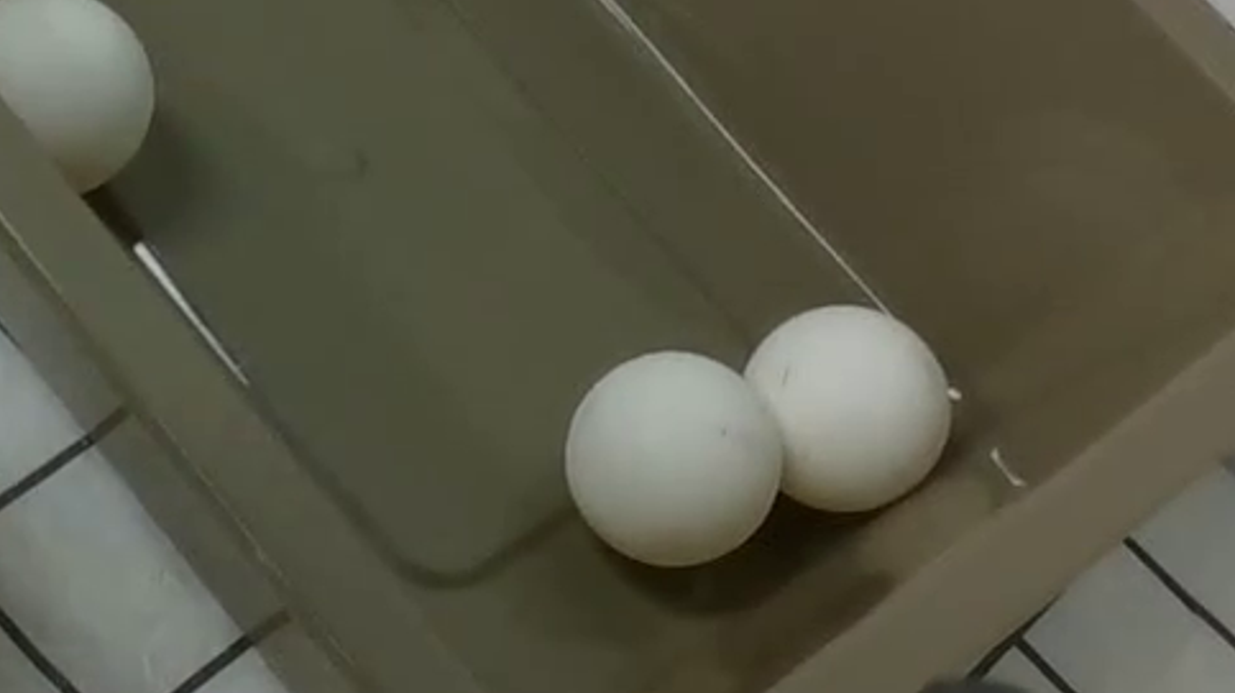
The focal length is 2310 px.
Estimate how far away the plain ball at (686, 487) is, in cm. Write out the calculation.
Actual size ~ 3.9 cm
Endpoints: (624, 363), (720, 555)
Apparent size = sqrt((720 - 624)**2 + (555 - 363)**2) = 215 px
Depth = focal length * actual size / apparent size = 2310 * 3.9 / 215 = 41.9 cm
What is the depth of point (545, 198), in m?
0.49
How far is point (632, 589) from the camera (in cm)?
44.0
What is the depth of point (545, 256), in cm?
47.7
